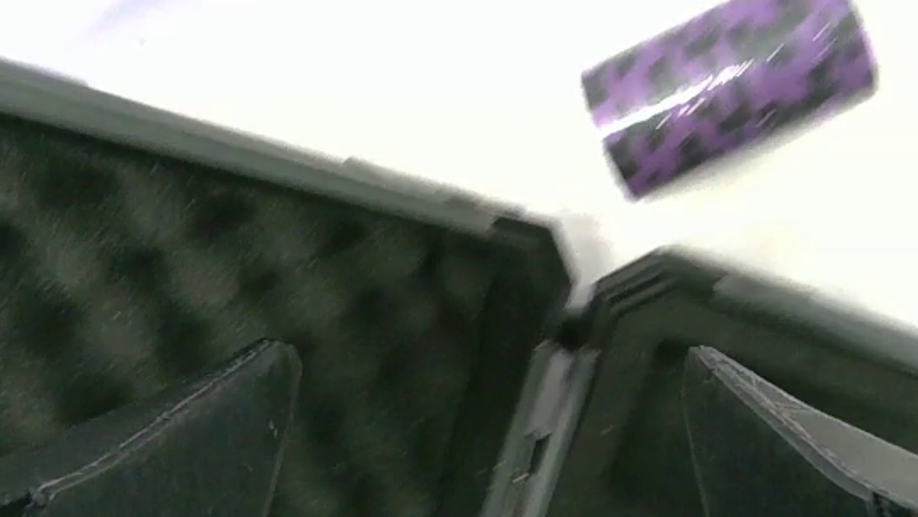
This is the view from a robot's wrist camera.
Need the left-right offset of the case at column 72, row 250 wrt the fingertips.
A) left by 78 mm B) right by 78 mm

A

Along the approach axis only, how far from the fingertips to the case at column 72, row 250 (millimeters)?

9 mm.

